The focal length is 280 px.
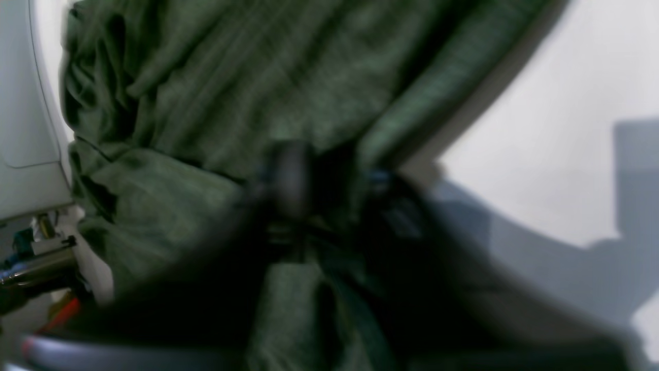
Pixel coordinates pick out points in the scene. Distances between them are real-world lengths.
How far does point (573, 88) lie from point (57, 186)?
0.83m

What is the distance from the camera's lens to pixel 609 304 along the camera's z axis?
0.242 ft

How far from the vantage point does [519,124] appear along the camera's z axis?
0.08 m

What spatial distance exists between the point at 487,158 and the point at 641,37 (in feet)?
0.13

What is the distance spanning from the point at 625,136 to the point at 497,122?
0.03 meters

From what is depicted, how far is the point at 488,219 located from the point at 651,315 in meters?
0.04

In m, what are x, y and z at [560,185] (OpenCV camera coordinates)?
(0.061, 0.000, 0.074)

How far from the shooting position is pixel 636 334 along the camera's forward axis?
7.2cm

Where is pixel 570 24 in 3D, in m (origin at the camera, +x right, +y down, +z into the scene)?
(0.057, -0.038, 0.066)

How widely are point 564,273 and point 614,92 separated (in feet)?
0.16

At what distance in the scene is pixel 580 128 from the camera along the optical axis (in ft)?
0.23

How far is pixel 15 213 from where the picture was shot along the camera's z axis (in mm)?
559

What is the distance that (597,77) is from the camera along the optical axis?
65mm

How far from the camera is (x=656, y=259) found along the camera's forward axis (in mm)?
66

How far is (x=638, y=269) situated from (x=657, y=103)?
0.131ft

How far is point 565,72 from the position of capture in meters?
0.07

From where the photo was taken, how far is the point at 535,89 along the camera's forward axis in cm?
7.3

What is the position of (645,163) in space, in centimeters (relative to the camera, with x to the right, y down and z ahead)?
(7.3, -0.5, 6.4)
